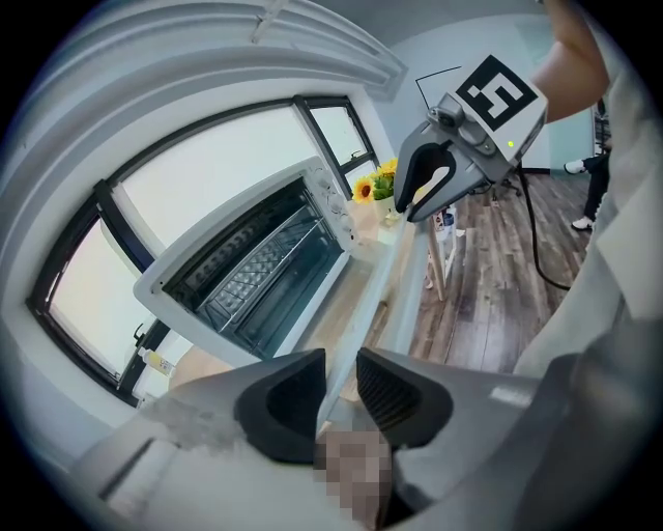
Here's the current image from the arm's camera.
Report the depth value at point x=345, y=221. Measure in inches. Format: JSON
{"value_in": 15.3}
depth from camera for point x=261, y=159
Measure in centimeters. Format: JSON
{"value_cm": 97.9}
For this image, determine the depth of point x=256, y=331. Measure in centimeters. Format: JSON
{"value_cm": 36.6}
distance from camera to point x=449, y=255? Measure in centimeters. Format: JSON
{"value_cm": 107.2}
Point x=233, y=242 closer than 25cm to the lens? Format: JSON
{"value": false}
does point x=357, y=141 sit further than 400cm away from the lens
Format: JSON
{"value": false}
